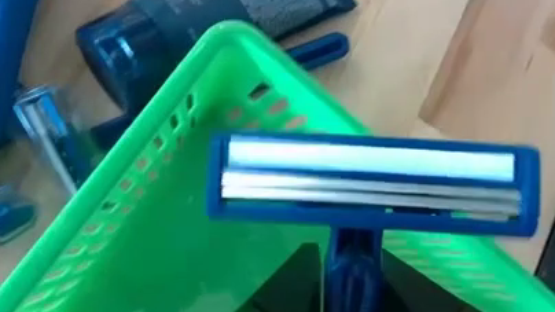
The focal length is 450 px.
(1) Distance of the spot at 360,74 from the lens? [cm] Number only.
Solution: 19.2
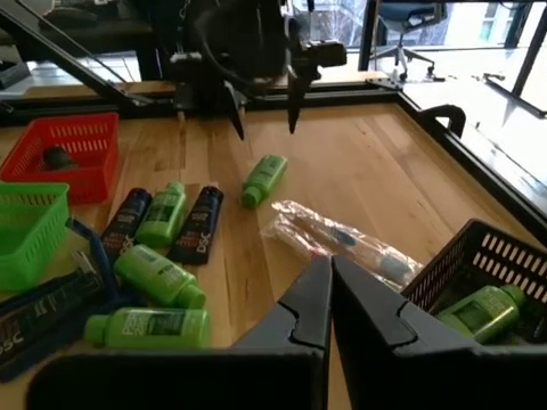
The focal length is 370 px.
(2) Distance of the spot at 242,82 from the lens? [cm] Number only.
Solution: 35.2
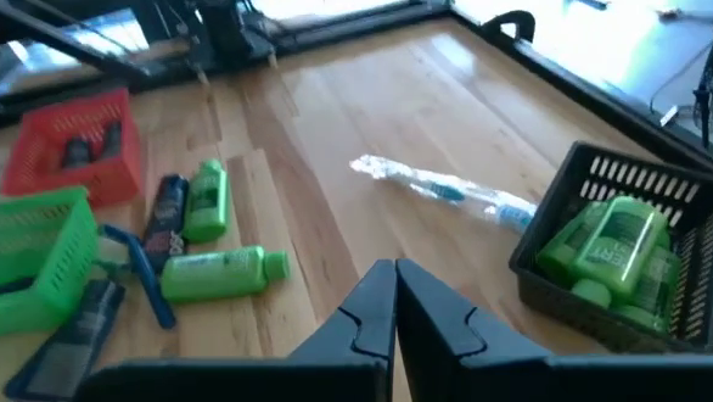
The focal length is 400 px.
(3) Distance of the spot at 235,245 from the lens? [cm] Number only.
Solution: 35.7
